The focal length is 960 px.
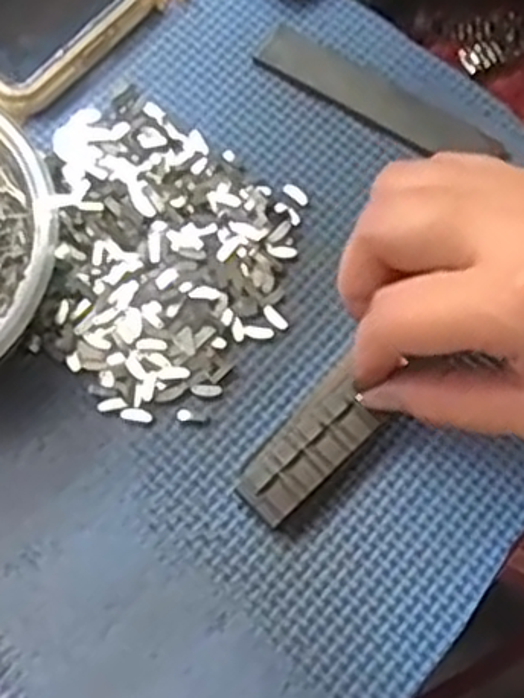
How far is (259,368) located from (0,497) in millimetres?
95

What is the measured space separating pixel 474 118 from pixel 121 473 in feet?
0.607

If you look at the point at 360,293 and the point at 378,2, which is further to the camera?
the point at 378,2

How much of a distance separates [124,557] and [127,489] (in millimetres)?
22

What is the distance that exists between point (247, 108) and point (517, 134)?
102 millimetres

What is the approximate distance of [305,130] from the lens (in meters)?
0.363

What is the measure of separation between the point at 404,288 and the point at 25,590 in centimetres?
15.2

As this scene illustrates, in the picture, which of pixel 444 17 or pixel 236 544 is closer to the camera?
pixel 236 544

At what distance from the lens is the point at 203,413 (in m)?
0.320

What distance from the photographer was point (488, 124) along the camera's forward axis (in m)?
0.361

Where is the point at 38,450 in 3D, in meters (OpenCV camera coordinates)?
(-0.073, 0.034, 0.318)

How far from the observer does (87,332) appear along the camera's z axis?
12.91 inches

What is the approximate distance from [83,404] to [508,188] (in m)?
0.153

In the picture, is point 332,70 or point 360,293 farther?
point 332,70

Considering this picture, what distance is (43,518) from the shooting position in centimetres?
31.1

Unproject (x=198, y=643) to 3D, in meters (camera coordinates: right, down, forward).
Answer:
(-0.020, 0.092, 0.295)

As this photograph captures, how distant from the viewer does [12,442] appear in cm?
32.0

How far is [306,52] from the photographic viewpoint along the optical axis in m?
0.370

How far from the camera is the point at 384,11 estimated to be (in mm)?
383

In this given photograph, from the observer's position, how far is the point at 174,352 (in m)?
0.324

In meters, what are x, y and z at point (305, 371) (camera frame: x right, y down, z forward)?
(0.015, 0.008, 0.328)
